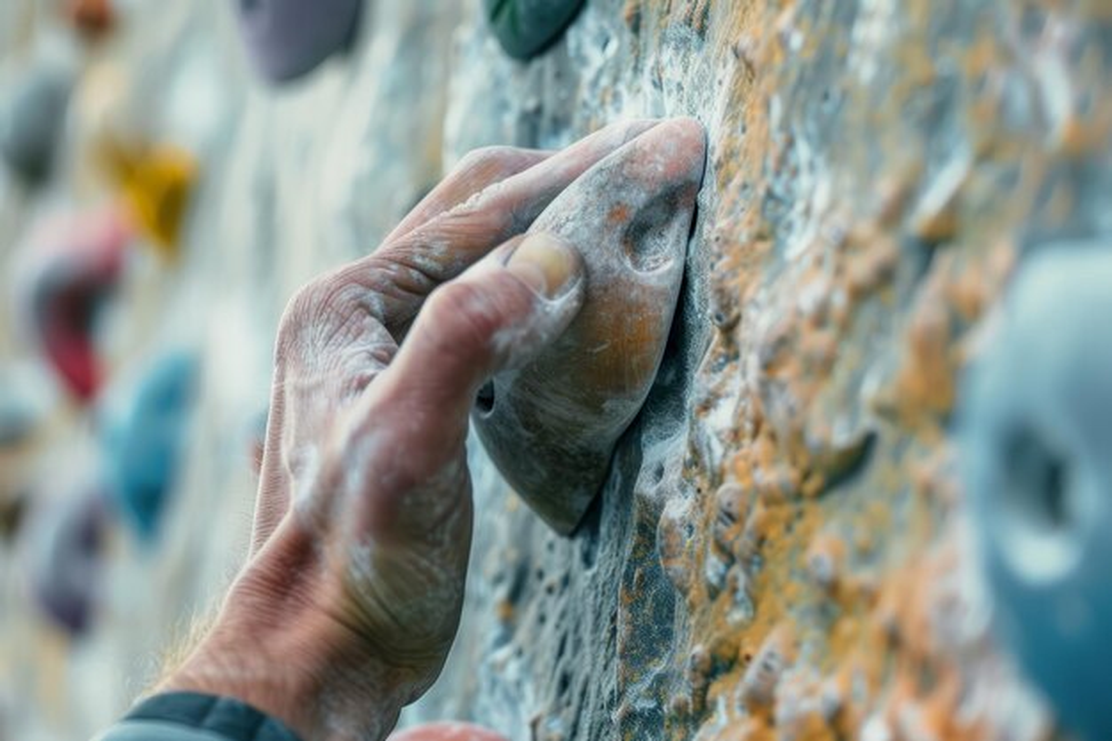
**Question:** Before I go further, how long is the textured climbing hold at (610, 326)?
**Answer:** 4.6 in.

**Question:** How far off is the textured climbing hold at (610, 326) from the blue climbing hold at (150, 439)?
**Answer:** 30.3 in.

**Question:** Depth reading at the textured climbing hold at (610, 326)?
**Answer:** 23.8 in.

